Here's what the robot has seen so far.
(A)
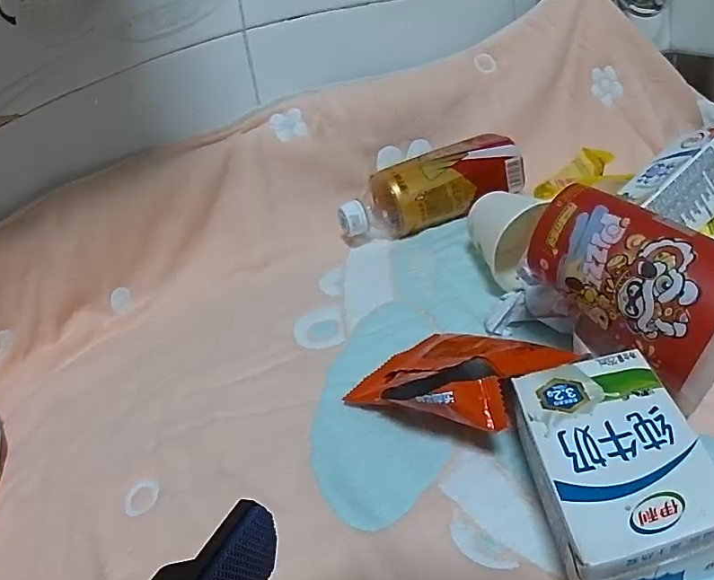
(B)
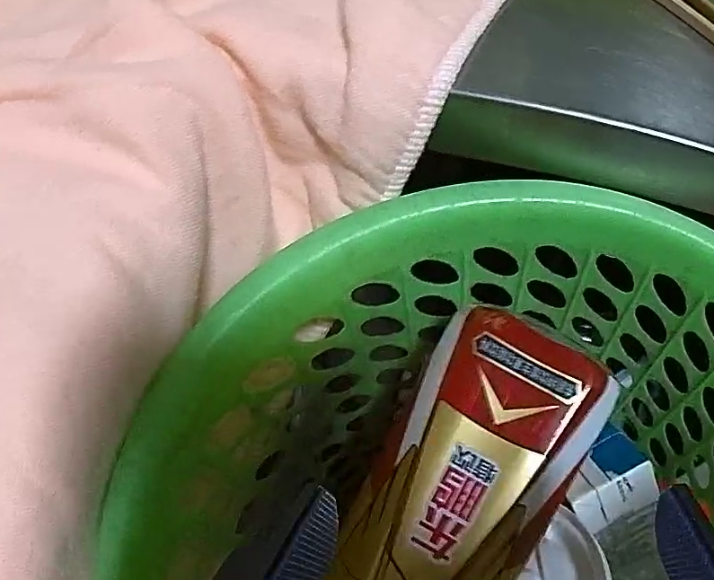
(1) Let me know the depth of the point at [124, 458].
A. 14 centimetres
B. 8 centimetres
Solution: A
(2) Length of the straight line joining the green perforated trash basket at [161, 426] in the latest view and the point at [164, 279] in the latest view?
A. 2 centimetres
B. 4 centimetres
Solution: B
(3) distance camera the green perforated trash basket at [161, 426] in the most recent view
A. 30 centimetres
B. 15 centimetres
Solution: B
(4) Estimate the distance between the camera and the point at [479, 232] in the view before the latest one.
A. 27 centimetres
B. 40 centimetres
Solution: B
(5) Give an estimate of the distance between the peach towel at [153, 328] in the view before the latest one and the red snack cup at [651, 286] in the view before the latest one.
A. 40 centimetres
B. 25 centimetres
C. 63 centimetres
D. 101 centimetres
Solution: A
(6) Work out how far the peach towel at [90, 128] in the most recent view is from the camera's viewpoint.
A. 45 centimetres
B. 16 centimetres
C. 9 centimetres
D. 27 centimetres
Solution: B
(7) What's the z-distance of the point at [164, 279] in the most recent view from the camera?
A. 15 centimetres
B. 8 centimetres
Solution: A
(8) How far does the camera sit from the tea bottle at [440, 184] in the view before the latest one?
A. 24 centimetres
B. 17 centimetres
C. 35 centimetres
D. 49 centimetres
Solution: D
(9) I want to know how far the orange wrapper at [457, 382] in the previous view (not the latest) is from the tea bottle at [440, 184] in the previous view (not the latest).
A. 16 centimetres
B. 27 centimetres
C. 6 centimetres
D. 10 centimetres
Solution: B
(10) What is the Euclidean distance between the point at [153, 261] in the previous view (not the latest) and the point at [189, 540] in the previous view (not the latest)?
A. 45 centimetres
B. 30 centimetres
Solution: B
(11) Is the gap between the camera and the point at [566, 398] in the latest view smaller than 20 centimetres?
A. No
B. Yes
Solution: B
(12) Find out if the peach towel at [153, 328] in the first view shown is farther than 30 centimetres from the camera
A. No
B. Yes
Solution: B
